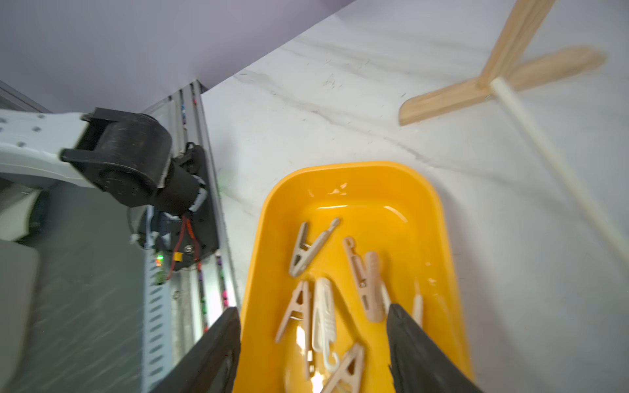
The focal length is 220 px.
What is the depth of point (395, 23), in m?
0.398
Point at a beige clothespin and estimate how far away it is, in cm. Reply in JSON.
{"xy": [368, 280], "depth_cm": 21.2}
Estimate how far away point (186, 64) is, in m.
0.491
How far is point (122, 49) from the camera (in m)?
0.433
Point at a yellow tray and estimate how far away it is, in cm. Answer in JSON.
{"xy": [385, 203], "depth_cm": 24.7}
